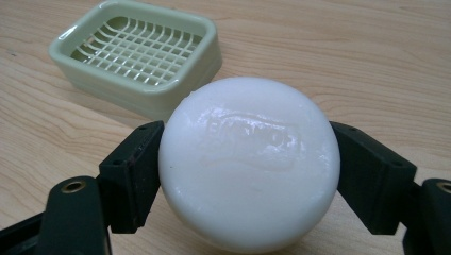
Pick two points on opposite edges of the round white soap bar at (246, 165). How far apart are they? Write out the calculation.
Real span ≈ 5.9 cm
Opposite edges: (160, 165), (338, 165)
Span in the image = 338 - 160 = 178 px
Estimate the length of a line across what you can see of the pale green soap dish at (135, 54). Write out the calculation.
Real span ≈ 12.5 cm
Opposite edges: (72, 26), (209, 80)
Span in the image = √((209 - 72)² + (80 - 26)²) = 147 px
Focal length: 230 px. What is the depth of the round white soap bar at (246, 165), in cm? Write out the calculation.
Distance = focal length · real span / span in the image = 230 · 5.9 / 178 = 7.6 cm
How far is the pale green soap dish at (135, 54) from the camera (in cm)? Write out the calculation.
Distance = focal length · real span / span in the image = 230 · 12.5 / 147 = 19.6 cm
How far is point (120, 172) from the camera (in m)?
0.066
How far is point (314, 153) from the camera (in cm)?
7.4
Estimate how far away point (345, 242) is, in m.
0.124
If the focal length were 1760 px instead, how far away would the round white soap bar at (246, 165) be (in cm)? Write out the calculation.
Distance = focal length · real span / span in the image = 1760 · 5.9 / 178 = 58.3 cm
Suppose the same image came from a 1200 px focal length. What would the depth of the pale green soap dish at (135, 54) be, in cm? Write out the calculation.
Distance = focal length · real span / span in the image = 1200 · 12.5 / 147 = 102.0 cm
